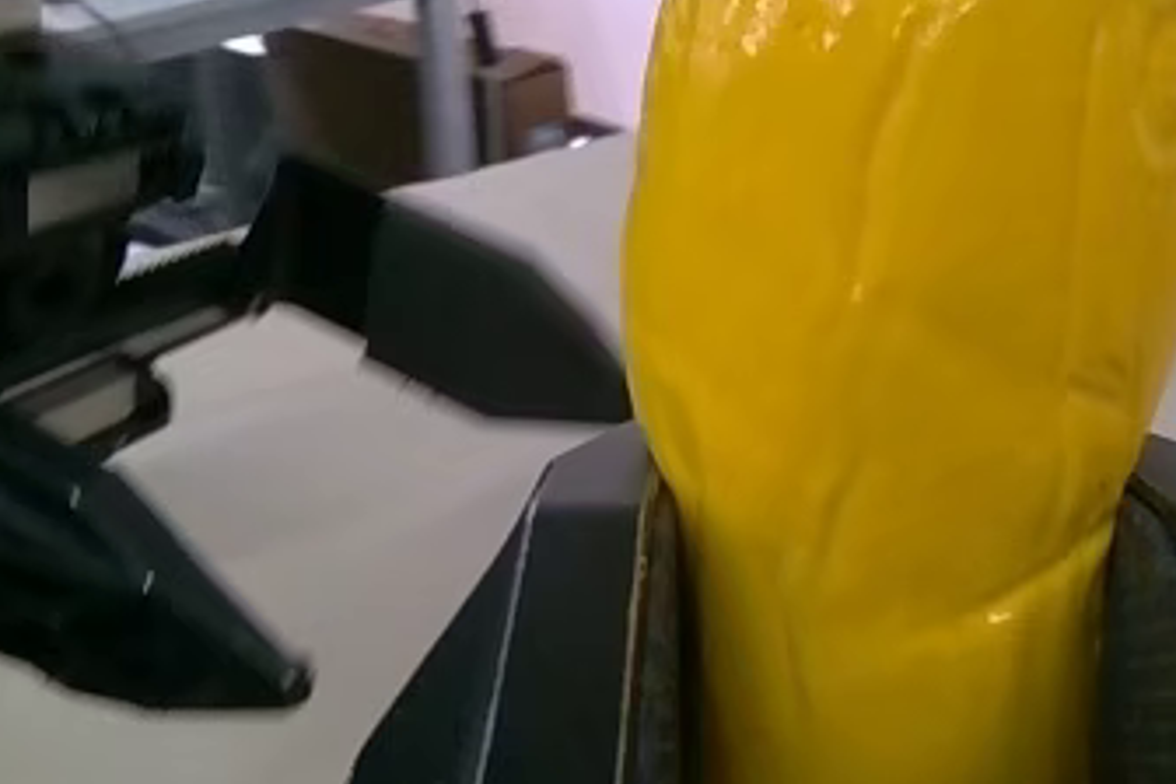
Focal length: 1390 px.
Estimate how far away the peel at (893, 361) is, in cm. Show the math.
Physical size ≈ 2.8 cm
Opposite edges: (624, 329), (1156, 393)
Size in the image = √((1156 − 624)² + (393 − 329)²) = 536 px
Distance from the camera = focal length × physical size / size in the image = 1390 × 2.8 / 536 = 7.3 cm
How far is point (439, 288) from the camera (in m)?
0.203
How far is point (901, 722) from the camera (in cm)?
7.3
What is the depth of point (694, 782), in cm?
8.2
